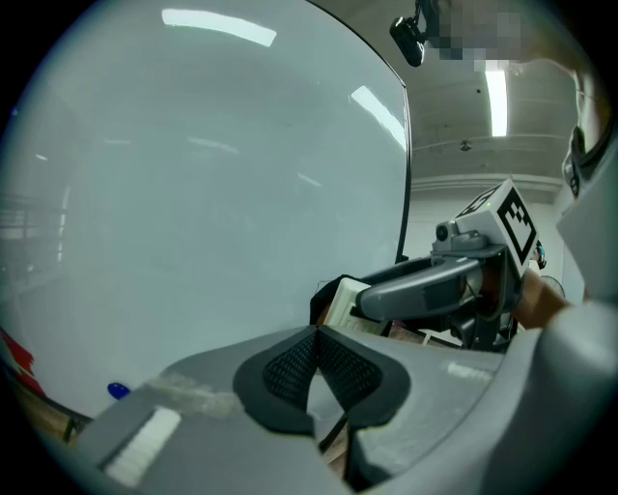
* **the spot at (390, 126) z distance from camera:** 216 mm
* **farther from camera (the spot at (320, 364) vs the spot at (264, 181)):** the spot at (264, 181)
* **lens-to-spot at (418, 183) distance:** 2177 mm
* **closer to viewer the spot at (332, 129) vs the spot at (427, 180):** the spot at (332, 129)
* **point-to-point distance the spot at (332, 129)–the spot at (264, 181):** 122 mm
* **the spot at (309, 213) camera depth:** 154 mm
